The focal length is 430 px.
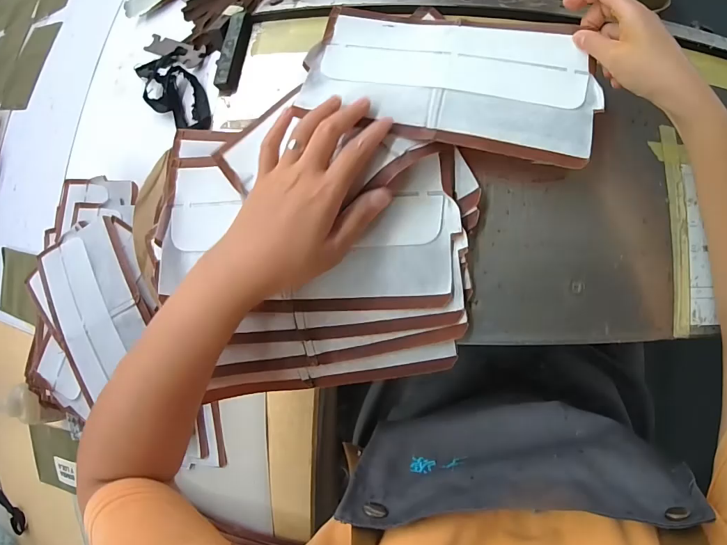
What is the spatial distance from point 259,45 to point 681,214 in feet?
1.34

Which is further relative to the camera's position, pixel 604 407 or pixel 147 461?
pixel 604 407

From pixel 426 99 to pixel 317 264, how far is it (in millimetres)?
146

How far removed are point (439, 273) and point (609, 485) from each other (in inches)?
7.22

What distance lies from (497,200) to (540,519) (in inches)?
8.98

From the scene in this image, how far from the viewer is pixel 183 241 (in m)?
0.32

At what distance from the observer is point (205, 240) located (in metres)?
0.32

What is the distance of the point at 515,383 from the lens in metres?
0.47

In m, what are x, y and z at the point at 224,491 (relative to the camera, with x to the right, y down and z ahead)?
(-0.176, 0.267, 0.455)

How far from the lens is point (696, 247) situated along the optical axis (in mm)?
284

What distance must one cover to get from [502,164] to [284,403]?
13.15 inches

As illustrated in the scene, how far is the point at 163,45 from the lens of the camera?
52.3 cm

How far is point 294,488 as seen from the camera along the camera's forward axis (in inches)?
17.73

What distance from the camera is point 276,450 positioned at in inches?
17.89

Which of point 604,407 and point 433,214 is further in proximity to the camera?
point 604,407

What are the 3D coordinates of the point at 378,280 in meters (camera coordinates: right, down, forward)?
(0.010, 0.005, 0.307)

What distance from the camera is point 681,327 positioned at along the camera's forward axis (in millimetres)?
282

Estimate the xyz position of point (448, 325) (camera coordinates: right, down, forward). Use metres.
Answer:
(0.061, 0.039, 0.305)

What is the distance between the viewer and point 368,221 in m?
0.28

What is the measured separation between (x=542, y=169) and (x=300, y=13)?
10.45 inches
